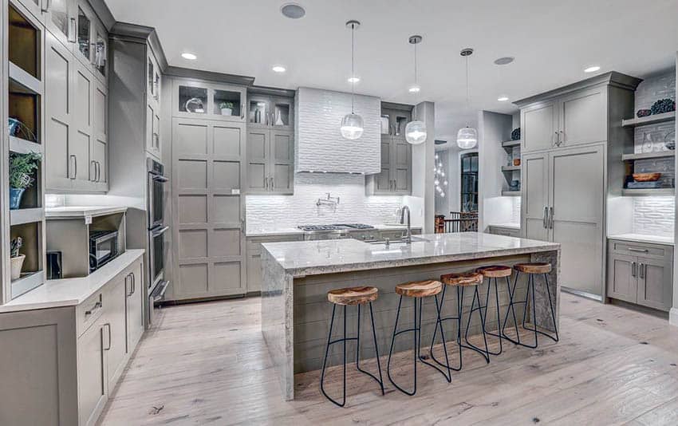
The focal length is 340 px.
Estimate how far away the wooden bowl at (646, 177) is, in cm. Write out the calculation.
Endpoints: (632, 177), (661, 176)
True size ~ 35.4 cm
Size in pixels = sqrt((661 - 632)**2 + (177 - 176)**2) = 29 px
Distance from the camera = focal length * true size / size in pixels = 340 * 35.4 / 29 = 415.0 cm
